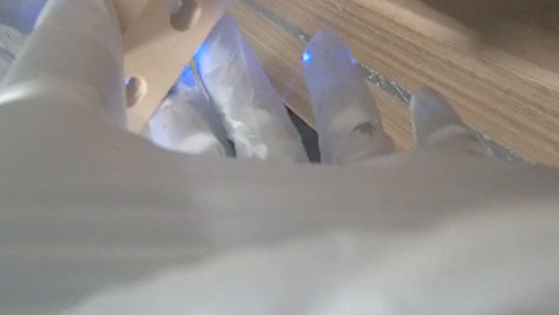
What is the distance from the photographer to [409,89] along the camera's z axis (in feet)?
0.992

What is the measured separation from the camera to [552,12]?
16.0 centimetres

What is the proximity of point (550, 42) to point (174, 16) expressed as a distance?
0.471 ft

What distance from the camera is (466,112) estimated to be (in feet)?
0.857

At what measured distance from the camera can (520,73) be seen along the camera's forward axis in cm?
19.7

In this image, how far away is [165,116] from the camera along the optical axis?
15.0 cm

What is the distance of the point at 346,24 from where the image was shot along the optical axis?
0.314m

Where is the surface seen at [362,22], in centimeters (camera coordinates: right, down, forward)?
(5.6, -8.5, 29.3)

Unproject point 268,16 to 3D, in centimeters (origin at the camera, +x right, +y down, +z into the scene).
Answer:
(-1.2, -14.1, 46.3)

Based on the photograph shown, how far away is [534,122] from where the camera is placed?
0.214 metres

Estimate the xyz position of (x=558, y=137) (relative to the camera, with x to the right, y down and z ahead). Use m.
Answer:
(0.132, -0.009, 0.207)

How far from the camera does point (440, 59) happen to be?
0.243 m

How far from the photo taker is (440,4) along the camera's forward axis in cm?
20.9
